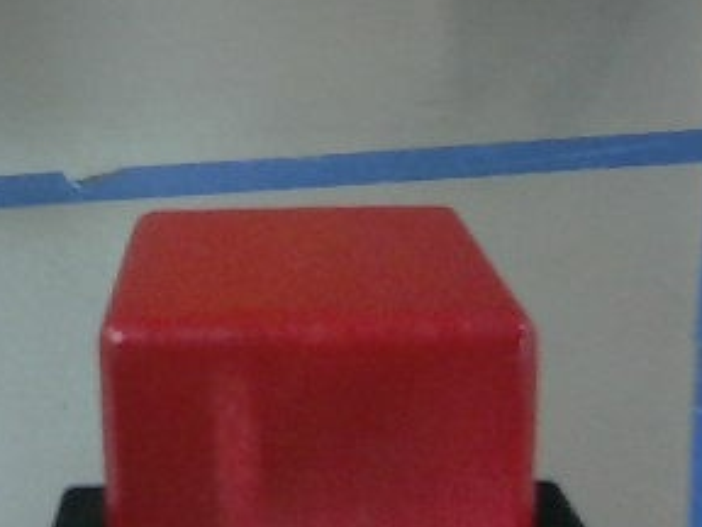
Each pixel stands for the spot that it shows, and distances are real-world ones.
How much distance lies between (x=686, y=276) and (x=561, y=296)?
0.04 m

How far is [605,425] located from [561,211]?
7.2 cm

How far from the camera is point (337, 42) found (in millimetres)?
314

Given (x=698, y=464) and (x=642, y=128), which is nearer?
(x=642, y=128)

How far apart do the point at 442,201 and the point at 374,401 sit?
0.21 meters

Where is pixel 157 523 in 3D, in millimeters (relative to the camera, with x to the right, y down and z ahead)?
(-23, 30, 135)

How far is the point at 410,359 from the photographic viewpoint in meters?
0.13

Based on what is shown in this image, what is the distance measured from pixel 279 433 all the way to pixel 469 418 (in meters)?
0.02

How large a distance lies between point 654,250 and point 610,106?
4.6cm

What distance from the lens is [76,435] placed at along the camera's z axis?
0.35 metres

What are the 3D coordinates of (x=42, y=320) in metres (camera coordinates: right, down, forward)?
(-0.092, 0.018, 0.337)

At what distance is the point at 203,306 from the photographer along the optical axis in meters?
0.13

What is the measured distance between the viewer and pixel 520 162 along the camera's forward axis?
1.091 ft

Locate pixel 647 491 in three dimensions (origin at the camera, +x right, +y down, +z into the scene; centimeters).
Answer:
(9.1, 7.0, 37.6)

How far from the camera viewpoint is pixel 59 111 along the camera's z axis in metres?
0.31

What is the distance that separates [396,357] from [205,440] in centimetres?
2.4

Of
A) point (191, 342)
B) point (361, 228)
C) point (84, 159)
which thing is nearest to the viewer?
point (191, 342)

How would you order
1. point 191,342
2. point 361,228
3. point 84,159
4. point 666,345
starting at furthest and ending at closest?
point 666,345 → point 84,159 → point 361,228 → point 191,342

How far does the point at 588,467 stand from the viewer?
0.37m

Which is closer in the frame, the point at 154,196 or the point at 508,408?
the point at 508,408

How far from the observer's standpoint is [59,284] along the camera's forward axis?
333mm

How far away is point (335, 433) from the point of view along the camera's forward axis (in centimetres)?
13.3

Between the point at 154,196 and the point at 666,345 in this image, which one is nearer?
the point at 154,196
